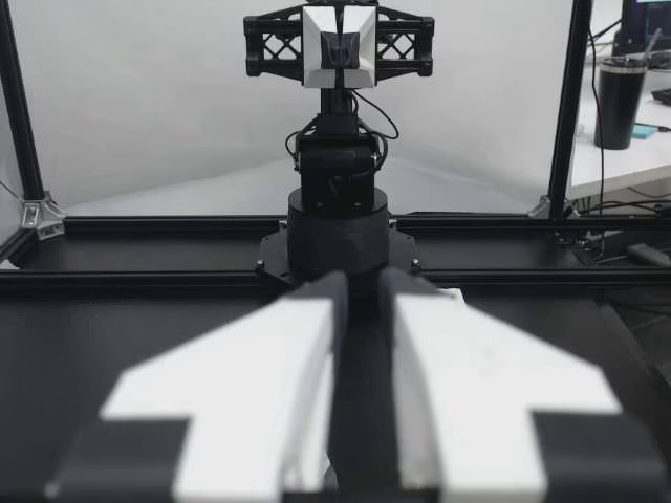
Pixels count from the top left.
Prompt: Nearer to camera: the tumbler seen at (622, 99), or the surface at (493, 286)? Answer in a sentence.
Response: Comparing the tumbler seen at (622, 99) and the surface at (493, 286), the smaller distance from the camera belongs to the surface at (493, 286).

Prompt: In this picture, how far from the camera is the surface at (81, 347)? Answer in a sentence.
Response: Relative to the camera, the surface at (81, 347) sits at a depth of 64.6 centimeters.

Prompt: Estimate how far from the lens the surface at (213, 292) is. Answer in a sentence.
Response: The surface at (213, 292) appears at a camera distance of 73.7 centimeters.

